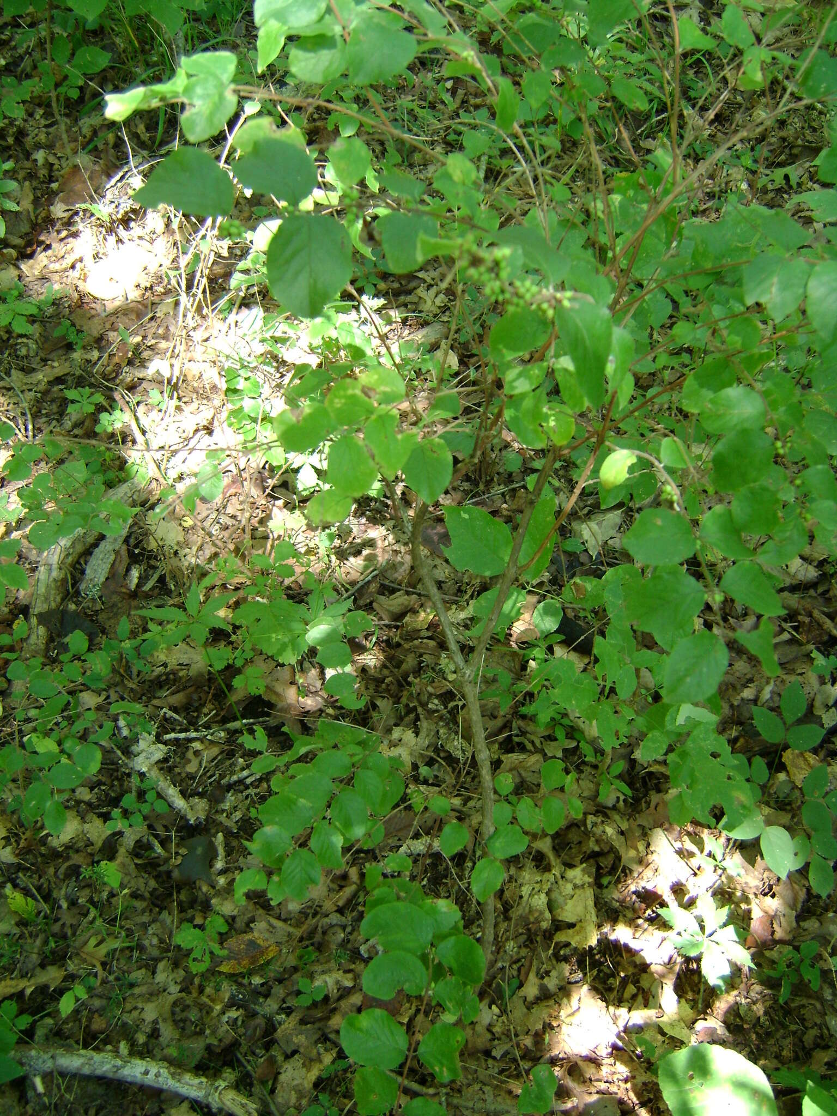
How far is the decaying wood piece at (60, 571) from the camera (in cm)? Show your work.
Endpoints: (147, 481), (28, 655)
Real span ≈ 19.2 cm
Apparent span = √((147 − 28)² + (655 − 481)²) = 211 px
Focal length ≈ 1180 px
Depth = focal length × real span ÷ apparent span = 1180 × 19.2 ÷ 211 = 107.4 cm
